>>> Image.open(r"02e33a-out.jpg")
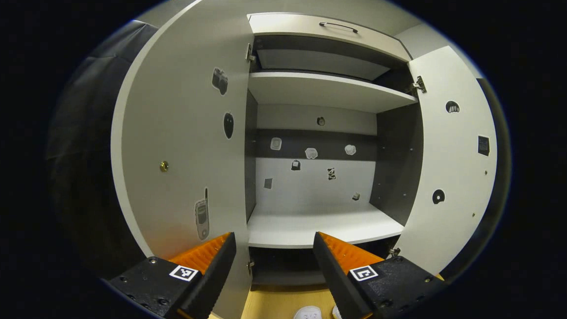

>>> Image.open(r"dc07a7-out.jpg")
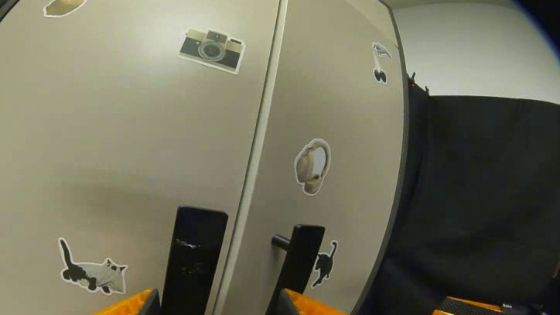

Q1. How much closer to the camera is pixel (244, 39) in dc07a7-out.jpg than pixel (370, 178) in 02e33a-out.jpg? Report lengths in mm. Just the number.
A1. 382

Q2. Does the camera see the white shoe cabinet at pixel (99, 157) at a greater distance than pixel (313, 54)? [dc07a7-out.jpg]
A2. No.

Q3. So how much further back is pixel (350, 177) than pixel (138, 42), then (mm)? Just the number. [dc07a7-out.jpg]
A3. 120

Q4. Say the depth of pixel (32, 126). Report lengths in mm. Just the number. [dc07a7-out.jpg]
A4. 90

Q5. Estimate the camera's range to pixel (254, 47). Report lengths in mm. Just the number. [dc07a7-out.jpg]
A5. 185

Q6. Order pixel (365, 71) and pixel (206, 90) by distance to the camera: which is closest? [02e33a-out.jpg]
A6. pixel (206, 90)

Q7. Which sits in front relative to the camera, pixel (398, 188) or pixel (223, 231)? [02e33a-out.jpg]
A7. pixel (223, 231)

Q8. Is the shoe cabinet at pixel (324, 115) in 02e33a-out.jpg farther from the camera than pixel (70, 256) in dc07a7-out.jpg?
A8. Yes.

